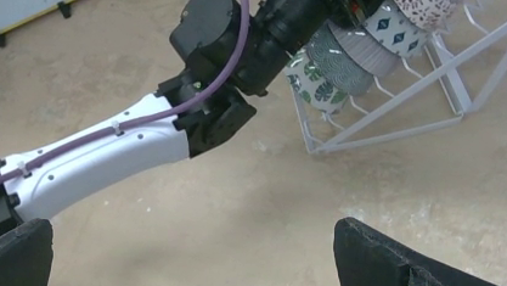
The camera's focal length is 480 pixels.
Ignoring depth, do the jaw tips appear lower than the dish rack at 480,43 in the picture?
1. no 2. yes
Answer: 2.
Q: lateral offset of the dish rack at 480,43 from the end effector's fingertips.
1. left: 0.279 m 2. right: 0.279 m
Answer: 2.
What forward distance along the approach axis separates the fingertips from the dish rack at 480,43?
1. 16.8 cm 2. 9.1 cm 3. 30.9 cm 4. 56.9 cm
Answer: 3.
